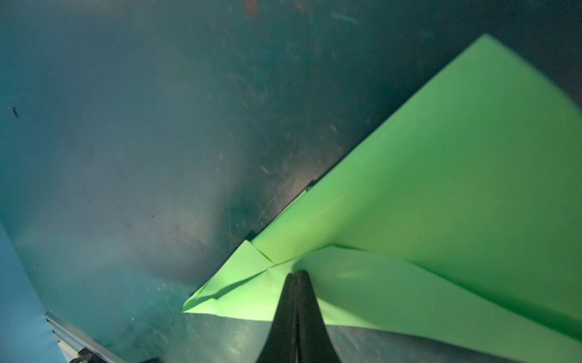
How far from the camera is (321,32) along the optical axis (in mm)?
67

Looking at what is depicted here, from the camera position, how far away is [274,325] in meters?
0.07

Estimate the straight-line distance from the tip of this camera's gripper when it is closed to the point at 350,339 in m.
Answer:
0.04

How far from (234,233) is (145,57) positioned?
97 mm

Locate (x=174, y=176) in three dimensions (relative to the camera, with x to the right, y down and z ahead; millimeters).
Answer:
(-69, 4, 120)

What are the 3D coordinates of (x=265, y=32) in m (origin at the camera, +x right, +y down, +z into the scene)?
(-0.010, -0.047, 0.074)

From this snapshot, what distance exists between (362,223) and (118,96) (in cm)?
15.2

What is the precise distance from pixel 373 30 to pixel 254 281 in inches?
4.62

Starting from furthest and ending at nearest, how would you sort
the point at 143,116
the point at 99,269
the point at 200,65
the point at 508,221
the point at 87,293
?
the point at 87,293 → the point at 99,269 → the point at 143,116 → the point at 200,65 → the point at 508,221

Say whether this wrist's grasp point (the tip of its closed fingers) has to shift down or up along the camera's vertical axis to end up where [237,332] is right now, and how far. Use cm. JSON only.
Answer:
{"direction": "down", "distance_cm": 5.1}

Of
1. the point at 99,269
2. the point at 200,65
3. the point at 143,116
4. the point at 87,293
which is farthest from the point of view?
the point at 87,293

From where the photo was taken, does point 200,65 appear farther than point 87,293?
No

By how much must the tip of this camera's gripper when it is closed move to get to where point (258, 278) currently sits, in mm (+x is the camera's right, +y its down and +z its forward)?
(-17, 4, 14)

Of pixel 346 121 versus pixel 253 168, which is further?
pixel 253 168

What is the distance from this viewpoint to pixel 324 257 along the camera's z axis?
0.08m

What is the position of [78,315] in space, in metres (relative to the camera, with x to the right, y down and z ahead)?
(-0.333, 0.215, 0.318)

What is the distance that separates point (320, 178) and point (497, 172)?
0.05 m

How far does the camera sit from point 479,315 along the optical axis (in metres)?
0.07

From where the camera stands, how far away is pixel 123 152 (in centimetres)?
13.8

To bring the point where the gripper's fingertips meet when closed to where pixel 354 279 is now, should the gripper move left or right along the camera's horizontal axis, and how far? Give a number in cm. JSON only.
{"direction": "right", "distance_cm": 2.6}

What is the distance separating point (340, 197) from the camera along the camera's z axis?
76 millimetres

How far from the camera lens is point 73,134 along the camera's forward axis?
16.3cm

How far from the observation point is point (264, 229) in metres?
0.10

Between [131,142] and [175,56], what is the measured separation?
0.07 meters

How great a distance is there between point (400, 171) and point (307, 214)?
3.8cm

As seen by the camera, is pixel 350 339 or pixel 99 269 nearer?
pixel 350 339

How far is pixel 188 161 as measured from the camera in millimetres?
111
